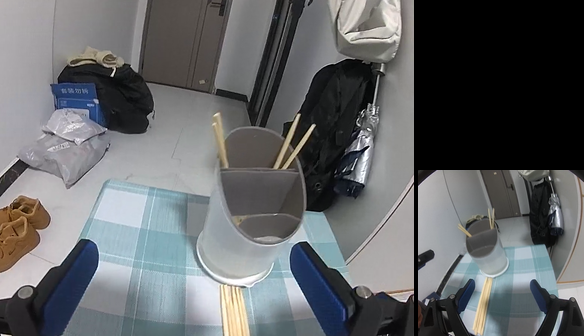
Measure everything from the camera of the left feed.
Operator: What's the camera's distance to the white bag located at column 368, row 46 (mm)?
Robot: 355 mm
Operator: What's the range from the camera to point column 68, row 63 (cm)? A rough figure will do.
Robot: 107 cm
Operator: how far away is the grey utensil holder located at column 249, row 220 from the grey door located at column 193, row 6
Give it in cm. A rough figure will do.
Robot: 243 cm
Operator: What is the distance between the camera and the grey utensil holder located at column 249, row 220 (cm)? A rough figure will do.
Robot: 24 cm
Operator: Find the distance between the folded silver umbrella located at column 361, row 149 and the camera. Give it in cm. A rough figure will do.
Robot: 43 cm
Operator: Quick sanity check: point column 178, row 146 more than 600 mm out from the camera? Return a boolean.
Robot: True
